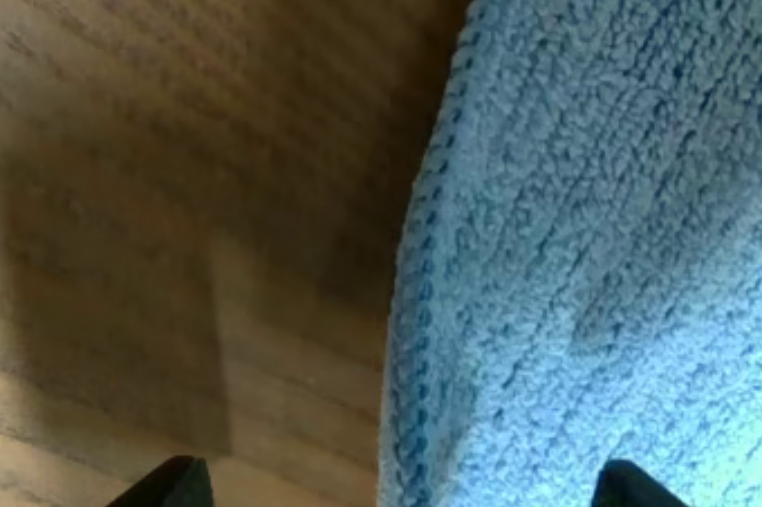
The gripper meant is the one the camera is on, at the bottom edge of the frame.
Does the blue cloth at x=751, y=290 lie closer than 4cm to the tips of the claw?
No
